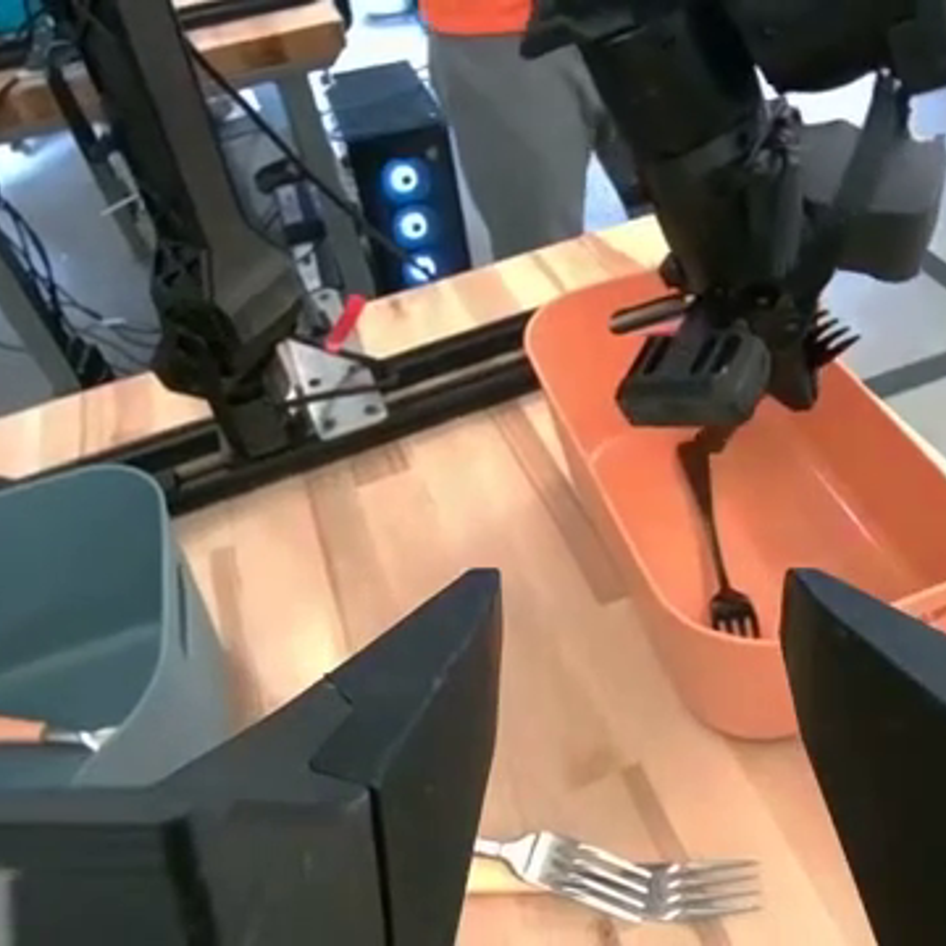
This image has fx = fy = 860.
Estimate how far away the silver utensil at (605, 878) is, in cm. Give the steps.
True size ≈ 11.4 cm
Edge pixels: (509, 865), (759, 900)
Size in the image = √((759 − 509)² + (900 − 865)²) = 252 px
Distance = focal length × true size / size in the image = 860 × 11.4 / 252 = 38.9 cm
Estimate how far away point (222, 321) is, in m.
0.507
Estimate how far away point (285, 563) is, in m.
0.552
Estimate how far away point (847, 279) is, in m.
2.188
